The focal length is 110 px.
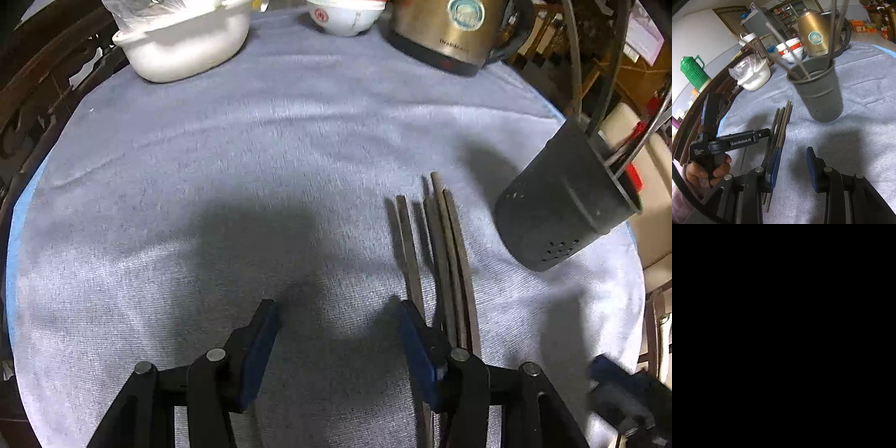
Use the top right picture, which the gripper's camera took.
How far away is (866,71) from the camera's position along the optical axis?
204mm

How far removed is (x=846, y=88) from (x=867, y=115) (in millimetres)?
88

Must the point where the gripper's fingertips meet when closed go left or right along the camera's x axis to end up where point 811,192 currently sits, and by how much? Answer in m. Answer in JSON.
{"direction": "right", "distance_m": 0.027}

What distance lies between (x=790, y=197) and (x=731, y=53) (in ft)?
7.737

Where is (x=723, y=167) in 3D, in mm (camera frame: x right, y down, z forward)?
(-116, 99, 155)

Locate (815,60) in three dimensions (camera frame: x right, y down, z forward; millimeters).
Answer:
(54, -93, 166)

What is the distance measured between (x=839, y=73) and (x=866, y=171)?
10.02 inches

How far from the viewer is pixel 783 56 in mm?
427

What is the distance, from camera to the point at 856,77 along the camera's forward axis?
0.690 ft

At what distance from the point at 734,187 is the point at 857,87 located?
0.879ft

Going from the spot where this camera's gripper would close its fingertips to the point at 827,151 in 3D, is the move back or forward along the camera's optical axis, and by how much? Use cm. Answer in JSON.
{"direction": "forward", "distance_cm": 2.3}

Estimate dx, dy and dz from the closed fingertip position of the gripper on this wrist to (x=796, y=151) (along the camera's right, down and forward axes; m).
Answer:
(0.012, 0.022, 0.054)

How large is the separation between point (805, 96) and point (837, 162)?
0.361 feet

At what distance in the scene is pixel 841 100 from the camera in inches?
6.50

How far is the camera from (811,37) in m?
0.294

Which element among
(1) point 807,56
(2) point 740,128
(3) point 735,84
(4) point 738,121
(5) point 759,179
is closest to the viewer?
(5) point 759,179

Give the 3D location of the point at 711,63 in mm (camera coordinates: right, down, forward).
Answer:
(-1226, -827, 1328)

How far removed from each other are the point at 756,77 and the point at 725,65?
164.8 centimetres

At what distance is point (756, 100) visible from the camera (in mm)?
404

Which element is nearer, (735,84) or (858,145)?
(858,145)

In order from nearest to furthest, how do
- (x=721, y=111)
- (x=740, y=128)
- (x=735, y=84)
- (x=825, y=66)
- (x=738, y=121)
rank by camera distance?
(x=825, y=66) < (x=740, y=128) < (x=738, y=121) < (x=721, y=111) < (x=735, y=84)

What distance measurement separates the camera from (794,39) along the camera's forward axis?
381 mm

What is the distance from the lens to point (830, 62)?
0.131 metres

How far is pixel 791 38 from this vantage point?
301.3cm

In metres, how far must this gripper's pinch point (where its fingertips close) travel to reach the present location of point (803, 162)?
0.053

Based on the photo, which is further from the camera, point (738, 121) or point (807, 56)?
point (807, 56)

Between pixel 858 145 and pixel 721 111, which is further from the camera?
pixel 721 111
